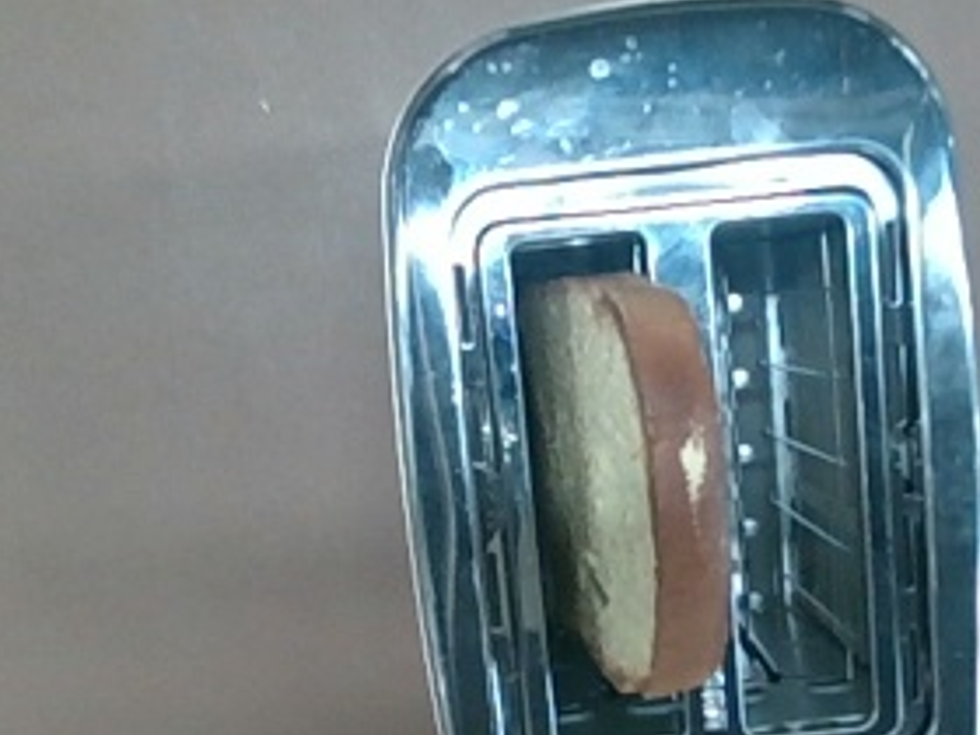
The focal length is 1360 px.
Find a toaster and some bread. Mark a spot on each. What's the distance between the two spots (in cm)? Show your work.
Toaster: at (750, 148), depth ≈ 34.6 cm
Bread: at (631, 481), depth ≈ 32.1 cm
Offset across the image ≈ 9.2 cm
Depth offset = 34.6 - 32.1 = 2.5 cm
Distance = √(offset across the image² + depth offset²) = √(9.2² + 2.5²) = 9.5 cm
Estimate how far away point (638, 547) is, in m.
0.324
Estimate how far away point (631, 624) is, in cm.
33.4
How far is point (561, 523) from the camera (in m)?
0.373
